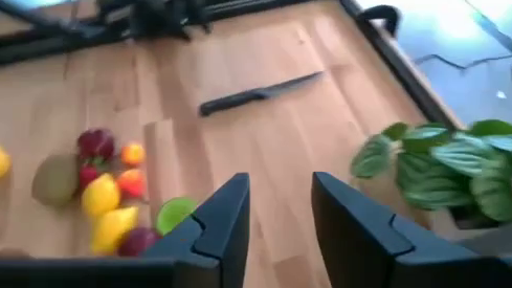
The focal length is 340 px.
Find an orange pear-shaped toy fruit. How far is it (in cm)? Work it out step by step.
Position in the image: (117, 221)
Edge pixels: (99, 217), (122, 236)
Size in the image = √((122 − 99)² + (236 − 217)²) = 30 px
True size ≈ 3.5 cm
Depth = focal length × true size ÷ size in the image = 340 × 3.5 ÷ 30 = 39.7 cm
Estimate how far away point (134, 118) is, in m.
0.527
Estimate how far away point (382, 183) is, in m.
0.437
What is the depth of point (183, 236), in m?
0.064
